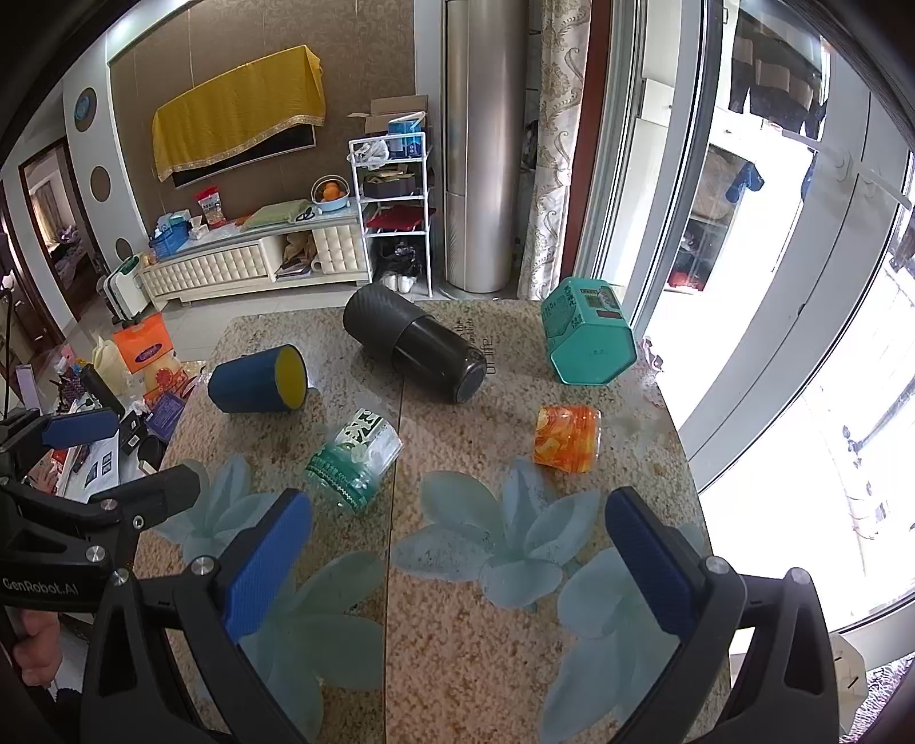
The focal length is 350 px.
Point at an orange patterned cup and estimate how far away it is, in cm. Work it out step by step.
Location: (567, 440)
Edge pixels: (563, 470), (571, 405)
Apparent span = sqrt((571 - 563)^2 + (470 - 405)^2) = 65 px
Physical span: about 6.1 cm
Depth = focal length * physical span / apparent span = 350 * 6.1 / 65 = 32.8 cm
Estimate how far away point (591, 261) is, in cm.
153.6
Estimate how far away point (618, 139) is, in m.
1.053
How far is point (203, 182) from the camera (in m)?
1.466
